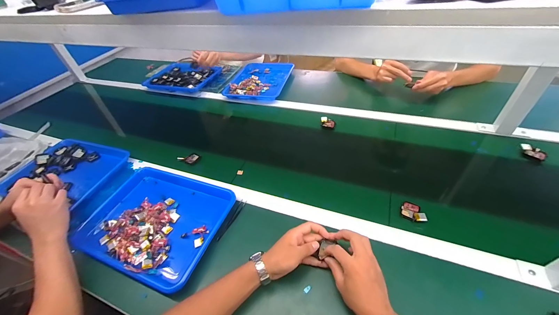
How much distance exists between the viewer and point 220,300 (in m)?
0.394

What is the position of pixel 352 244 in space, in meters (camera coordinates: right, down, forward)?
(0.127, 0.151, 0.411)

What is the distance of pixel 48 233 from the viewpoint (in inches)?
18.66

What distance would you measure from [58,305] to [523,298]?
32.86 inches

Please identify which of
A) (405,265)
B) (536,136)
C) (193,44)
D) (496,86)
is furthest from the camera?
(496,86)

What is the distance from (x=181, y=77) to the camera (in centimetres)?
106.1

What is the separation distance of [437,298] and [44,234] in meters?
0.756

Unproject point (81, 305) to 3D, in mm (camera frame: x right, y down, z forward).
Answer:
(-404, 301, 483)

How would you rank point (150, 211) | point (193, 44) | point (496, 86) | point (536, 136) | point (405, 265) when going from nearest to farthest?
point (193, 44) → point (405, 265) → point (150, 211) → point (536, 136) → point (496, 86)

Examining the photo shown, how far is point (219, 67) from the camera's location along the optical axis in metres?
1.107

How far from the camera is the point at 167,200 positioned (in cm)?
60.7

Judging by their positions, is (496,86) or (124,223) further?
(496,86)

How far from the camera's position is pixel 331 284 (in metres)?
0.438

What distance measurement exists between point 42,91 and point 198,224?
1.853 meters

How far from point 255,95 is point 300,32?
25.23 inches

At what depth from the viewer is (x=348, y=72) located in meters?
0.987

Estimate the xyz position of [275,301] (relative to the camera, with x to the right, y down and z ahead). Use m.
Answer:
(-0.007, 0.263, 0.432)

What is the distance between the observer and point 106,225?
562 mm

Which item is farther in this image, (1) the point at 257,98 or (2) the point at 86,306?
(1) the point at 257,98

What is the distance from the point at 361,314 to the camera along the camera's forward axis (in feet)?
1.185

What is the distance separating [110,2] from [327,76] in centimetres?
82.6

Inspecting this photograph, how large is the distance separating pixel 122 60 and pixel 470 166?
1.958 m

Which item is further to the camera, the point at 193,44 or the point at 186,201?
the point at 186,201
